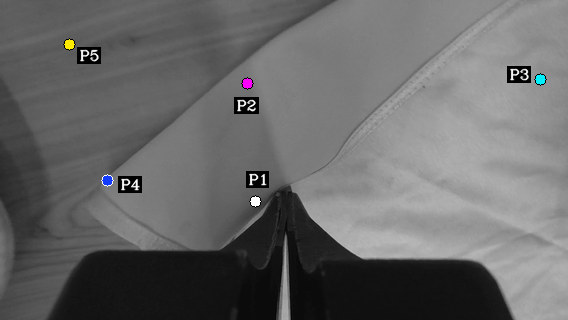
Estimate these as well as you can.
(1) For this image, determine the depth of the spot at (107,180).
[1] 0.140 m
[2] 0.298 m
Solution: [1] 0.140 m
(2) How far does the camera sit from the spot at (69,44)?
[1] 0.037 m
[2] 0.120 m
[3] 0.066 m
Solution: [2] 0.120 m
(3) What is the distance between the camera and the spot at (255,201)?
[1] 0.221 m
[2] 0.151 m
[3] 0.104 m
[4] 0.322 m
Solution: [2] 0.151 m
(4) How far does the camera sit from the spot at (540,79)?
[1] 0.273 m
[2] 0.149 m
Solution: [2] 0.149 m
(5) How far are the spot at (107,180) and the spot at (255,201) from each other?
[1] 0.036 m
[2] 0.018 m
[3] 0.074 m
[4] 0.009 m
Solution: [3] 0.074 m
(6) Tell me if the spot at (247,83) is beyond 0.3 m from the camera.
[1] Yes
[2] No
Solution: [2] No
